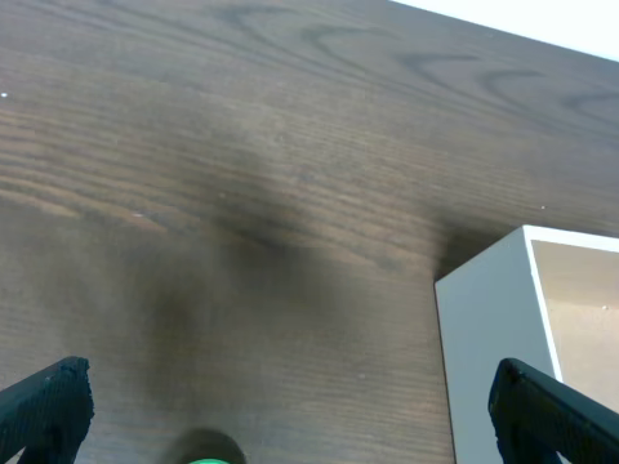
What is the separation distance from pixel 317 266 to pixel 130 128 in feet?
0.61

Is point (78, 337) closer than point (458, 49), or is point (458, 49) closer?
point (78, 337)

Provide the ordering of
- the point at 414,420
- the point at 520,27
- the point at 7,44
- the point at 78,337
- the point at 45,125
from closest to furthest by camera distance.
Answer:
the point at 78,337 → the point at 414,420 → the point at 45,125 → the point at 7,44 → the point at 520,27

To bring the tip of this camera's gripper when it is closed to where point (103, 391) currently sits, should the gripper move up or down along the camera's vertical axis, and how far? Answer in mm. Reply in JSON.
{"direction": "down", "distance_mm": 61}

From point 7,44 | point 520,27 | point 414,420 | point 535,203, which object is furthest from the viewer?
point 520,27

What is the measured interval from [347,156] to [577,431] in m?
0.32

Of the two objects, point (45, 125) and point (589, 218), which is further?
point (589, 218)

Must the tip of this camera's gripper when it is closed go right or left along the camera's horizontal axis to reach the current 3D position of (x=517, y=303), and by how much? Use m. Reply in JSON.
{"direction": "right", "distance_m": 0.125}

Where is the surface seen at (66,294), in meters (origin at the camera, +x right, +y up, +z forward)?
(-0.157, -0.040, 0.260)

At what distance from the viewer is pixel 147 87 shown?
1.151ft

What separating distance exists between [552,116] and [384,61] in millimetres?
201

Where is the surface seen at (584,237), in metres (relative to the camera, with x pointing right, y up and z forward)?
(0.169, -0.004, 0.266)

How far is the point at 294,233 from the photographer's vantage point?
12.80 inches

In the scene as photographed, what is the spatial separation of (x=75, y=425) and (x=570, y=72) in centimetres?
62.5

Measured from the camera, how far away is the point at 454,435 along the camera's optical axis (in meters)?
0.29

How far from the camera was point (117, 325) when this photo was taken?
261 mm

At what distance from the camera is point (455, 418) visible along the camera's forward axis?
289 millimetres

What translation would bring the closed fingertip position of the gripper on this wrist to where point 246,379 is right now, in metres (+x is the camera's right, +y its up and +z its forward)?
(-0.034, -0.061, 0.173)

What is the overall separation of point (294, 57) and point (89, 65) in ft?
0.62

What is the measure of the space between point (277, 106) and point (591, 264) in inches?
10.70

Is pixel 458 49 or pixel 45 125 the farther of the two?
pixel 458 49

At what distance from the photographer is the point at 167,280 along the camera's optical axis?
0.925 feet

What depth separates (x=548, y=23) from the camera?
522 millimetres

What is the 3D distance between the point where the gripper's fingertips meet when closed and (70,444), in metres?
0.05

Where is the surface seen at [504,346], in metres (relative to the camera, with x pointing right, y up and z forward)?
(0.114, -0.067, 0.251)

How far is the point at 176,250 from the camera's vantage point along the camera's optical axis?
0.29 m

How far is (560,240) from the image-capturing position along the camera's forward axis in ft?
0.85
